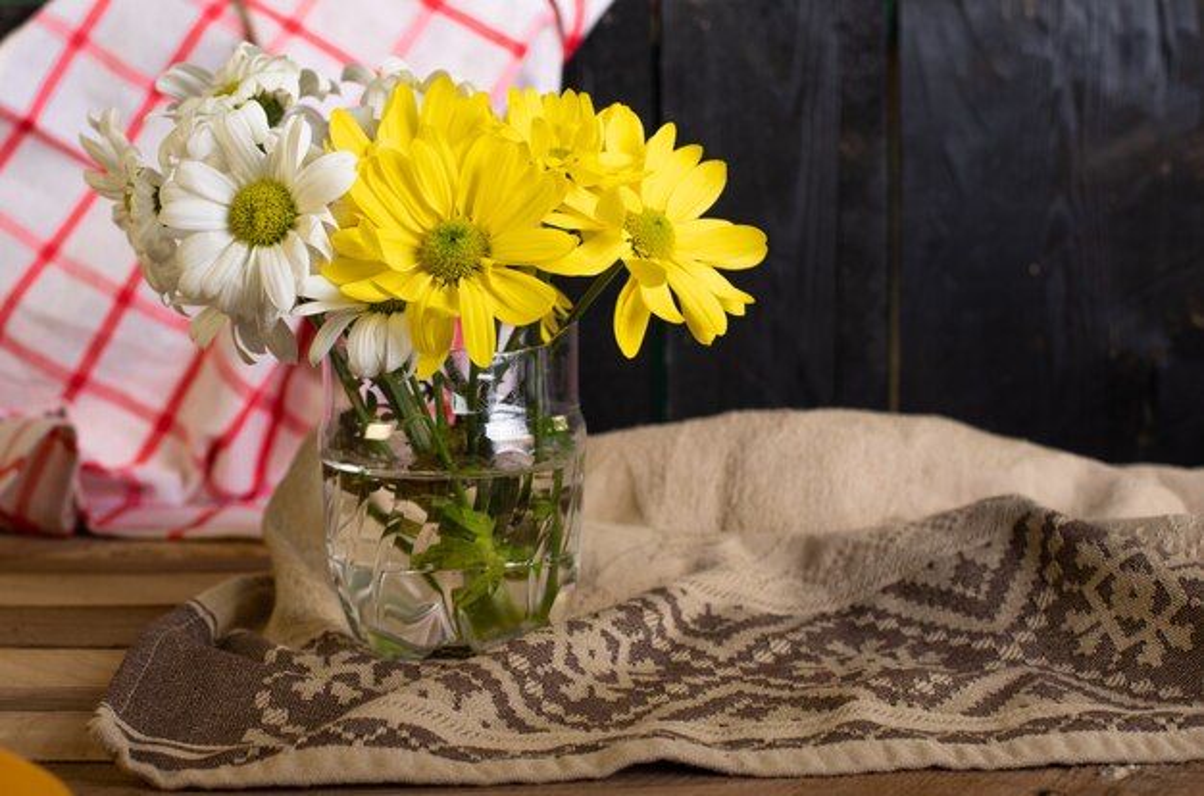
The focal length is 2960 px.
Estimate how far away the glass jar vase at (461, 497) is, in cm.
90.3
